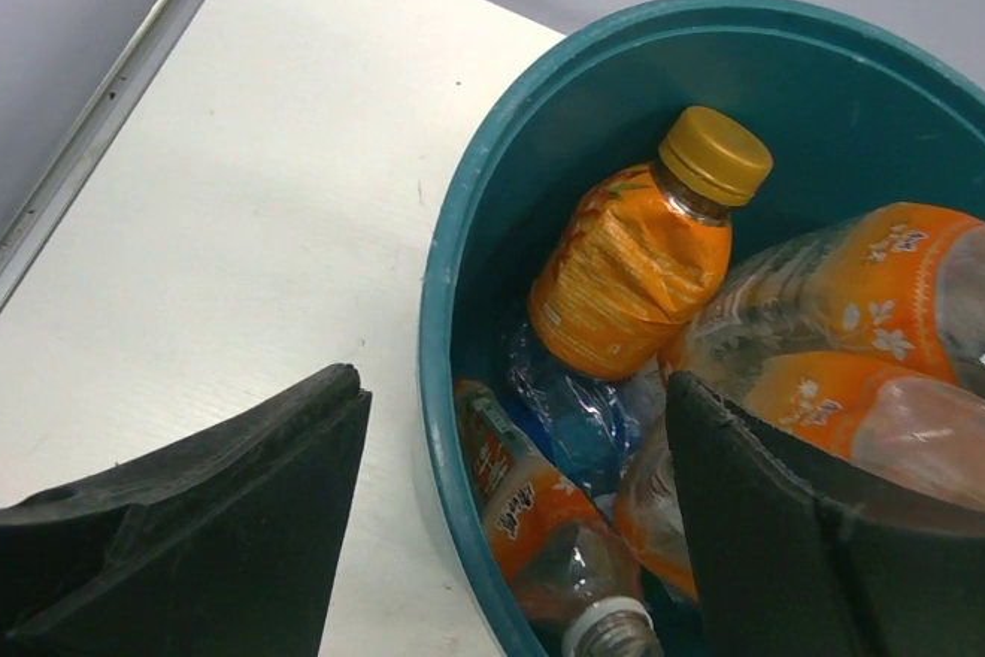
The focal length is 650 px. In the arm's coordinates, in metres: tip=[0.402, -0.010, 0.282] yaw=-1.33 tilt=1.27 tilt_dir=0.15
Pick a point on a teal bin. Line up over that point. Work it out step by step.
Teal bin: pixel (882, 130)
Where the gripper would land: (400, 489)
Error right in the picture ≈ 0.147 m
Error up in the picture ≈ 0.114 m
Picture right, in the arm's axes = (cos(yaw), sin(yaw)) = (cos(-1.33), sin(-1.33)) = (0.238, -0.971)
Picture up, in the arm's axes = (-sin(yaw), cos(yaw)) = (0.971, 0.238)
Move = error right · picture right + error up · picture up = 0.147 · (0.238, -0.971) + 0.114 · (0.971, 0.238) = (0.146, -0.116) m
Target = tip + move = (0.402, -0.010) + (0.146, -0.116) = (0.548, -0.126) m
Distance to move = √(0.146² + (-0.116)²) = 0.186 m
Already lined up (within 0.02 m)? 0.186 ≥ 0.02, so no
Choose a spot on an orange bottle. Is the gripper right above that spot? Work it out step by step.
Orange bottle: pixel (632, 276)
Where the gripper would land: (400, 489)
Error right in the picture ≈ 0.064 m
Error up in the picture ≈ 0.064 m
Picture right, in the arm's axes = (cos(yaw), sin(yaw)) = (cos(-1.33), sin(-1.33)) = (0.238, -0.971)
Picture up, in the arm's axes = (-sin(yaw), cos(yaw)) = (0.971, 0.238)
Move = error right · picture right + error up · picture up = 0.064 · (0.238, -0.971) + 0.064 · (0.971, 0.238) = (0.077, -0.047) m
Target = tip + move = (0.402, -0.010) + (0.077, -0.047) = (0.479, -0.057) m
Distance to move = √(0.077² + (-0.047)²) = 0.090 m
Lined up (within 0.02 m)? 0.090 ≥ 0.02, so no
